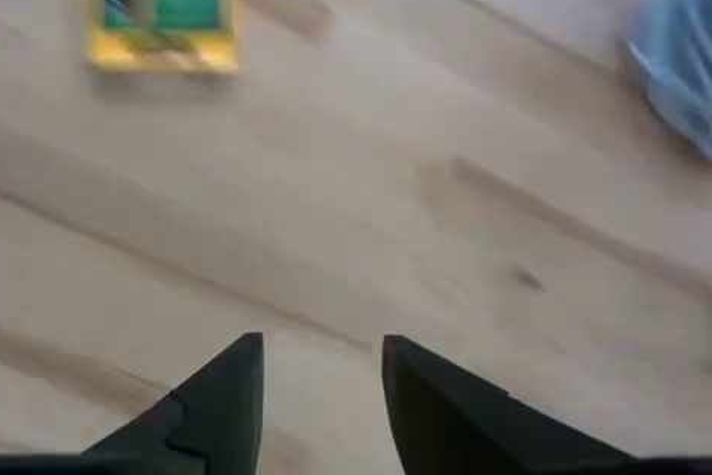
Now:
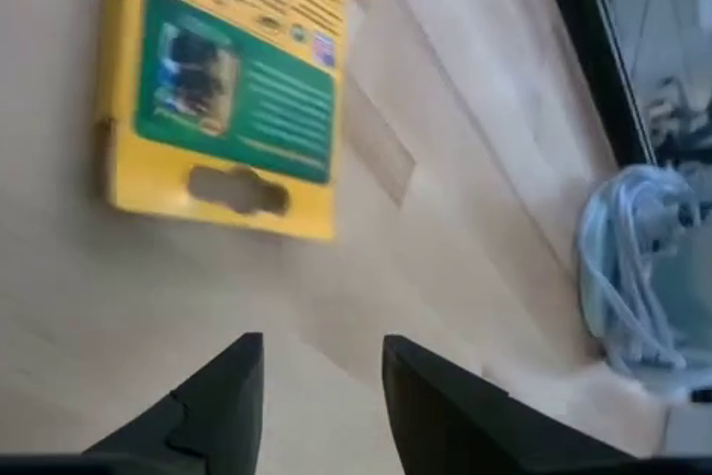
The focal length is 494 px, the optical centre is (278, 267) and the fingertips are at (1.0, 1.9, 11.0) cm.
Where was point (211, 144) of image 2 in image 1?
[139, 23]
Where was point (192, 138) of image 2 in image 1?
[126, 21]
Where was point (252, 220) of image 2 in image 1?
[177, 63]
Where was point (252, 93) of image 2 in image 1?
out of view
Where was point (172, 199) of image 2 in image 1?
[125, 59]
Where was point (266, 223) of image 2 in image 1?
[187, 64]
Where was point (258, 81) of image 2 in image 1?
out of view
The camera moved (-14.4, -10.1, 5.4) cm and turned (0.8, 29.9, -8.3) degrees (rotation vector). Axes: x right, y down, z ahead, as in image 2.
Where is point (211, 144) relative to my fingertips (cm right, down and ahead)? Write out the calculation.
In image 1: (139, 23)
Lens distortion: small
Corrected for the turn = (139, 23) rotated by (-0.8, -29.9, 8.3) degrees = (-164, -96)
Parallax in x = -164 - 211 = -375 px
Pixels from centre = -164 - 278 = -442 px
Depth = (focal length × move right - pixels from centre × move ahead) / parallax = (494 × (-14.4) - (-442) × 5.4) / (-375) = (-7113.6 - (-2386.8)) / (-375) = -4726.8 / (-375) = 12.6 cm
Right of the camera = (x - centre x) × depth / focal length = (211 - 278) × 12.6 / 494 = -1.7 cm
Down from the camera = (y - centre y) × depth / focal length = (144 - 267) × 12.6 / 494 = -3.1 cm
From the fingertips = (right, down, depth) - fingertips = (-1.7, -3.1, 12.6) - (1.0, 1.9, 11.0) = (-2.7, -5.0, 1.6) cm
Would the fingertips close on that exact spot? no
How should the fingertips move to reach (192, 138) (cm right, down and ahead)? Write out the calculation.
In image 1: (126, 21)
Lens distortion: small
Corrected for the turn = (126, 21) rotated by (-0.8, -29.9, 8.3) degrees = (-186, -107)
Parallax in x = -186 - 192 = -378 px
Pixels from centre = -186 - 278 = -464 px
Depth = (focal length × move right - pixels from centre × move ahead) / parallax = (494 × (-14.4) - (-464) × 5.4) / (-378) = (-7113.6 - (-2505.6)) / (-378) = -4608 / (-378) = 12.2 cm
Right of the camera = (x - centre x) × depth / focal length = (192 - 278) × 12.2 / 494 = -2.1 cm
Down from the camera = (y - centre y) × depth / focal length = (138 - 267) × 12.2 / 494 = -3.2 cm
From the fingertips = (right, down, depth) - fingertips = (-2.1, -3.2, 12.2) - (1.0, 1.9, 11.0) = (-3.1, -5.1, 1.2) cm
Would the fingertips close on that exact spot? no
